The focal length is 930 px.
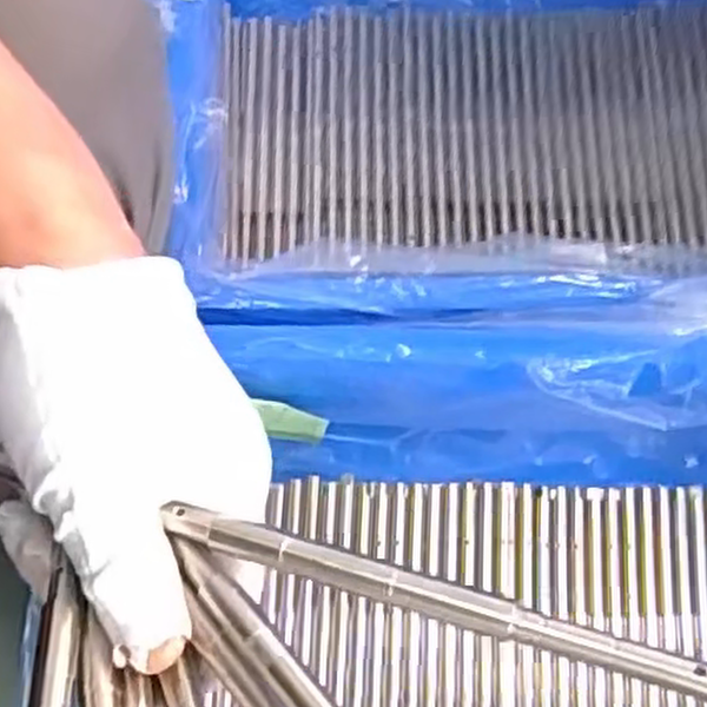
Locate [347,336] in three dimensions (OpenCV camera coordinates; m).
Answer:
(-0.005, -0.008, 0.483)

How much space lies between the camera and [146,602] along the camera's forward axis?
0.702 ft

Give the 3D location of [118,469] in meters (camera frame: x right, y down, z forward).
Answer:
(-0.057, 0.028, 0.219)

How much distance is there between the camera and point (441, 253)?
49.3cm

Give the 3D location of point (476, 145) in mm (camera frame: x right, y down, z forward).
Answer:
(85, -146, 664)

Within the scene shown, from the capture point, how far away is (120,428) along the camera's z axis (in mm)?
221

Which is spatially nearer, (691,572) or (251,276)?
(251,276)

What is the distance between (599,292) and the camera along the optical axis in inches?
19.56

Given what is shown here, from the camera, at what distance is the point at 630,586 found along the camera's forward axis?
21.10 inches

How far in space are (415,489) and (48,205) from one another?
13.62 inches

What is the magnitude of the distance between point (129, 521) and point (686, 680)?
0.417 ft

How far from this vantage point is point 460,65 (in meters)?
0.648

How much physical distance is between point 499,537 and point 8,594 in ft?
1.149

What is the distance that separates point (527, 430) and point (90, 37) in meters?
0.355

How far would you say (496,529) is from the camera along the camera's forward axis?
539mm

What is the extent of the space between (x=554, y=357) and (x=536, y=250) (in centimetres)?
6.0

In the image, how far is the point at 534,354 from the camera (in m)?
0.484

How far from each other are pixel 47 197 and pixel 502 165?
1.614ft

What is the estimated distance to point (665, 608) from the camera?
0.532 m
